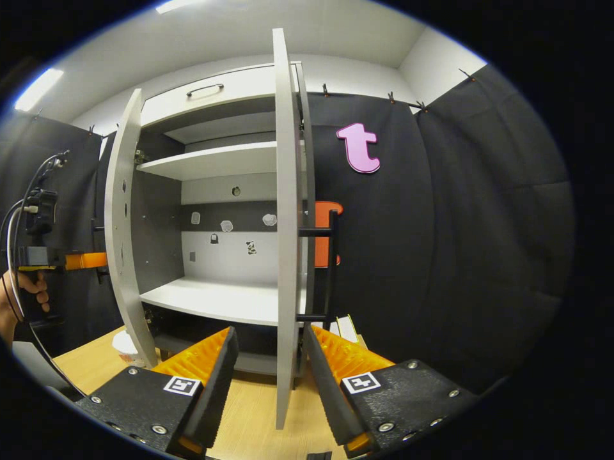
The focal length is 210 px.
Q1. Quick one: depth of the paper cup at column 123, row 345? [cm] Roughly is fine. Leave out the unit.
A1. 27

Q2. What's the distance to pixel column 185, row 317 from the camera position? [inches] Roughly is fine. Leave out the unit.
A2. 20

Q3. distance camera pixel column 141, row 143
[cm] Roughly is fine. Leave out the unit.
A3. 34

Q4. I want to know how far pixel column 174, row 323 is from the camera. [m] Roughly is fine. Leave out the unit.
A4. 0.47

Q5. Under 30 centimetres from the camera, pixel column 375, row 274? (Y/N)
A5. N

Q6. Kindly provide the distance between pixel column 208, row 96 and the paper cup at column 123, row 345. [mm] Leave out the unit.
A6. 718

